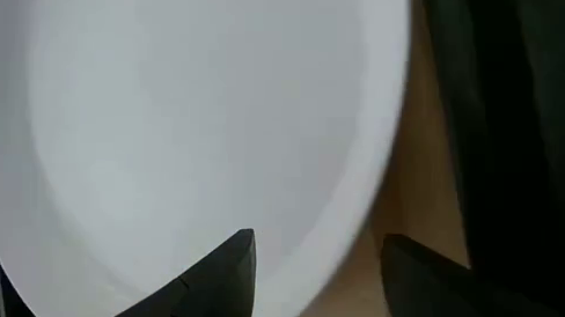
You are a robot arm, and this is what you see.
[INFO] depth of pixel <422, 139>: 0.131 metres.
[INFO] pixel <404, 208> range from camera: 0.133 metres.
[INFO] distance from camera to pixel <441, 7>: 0.127 metres.
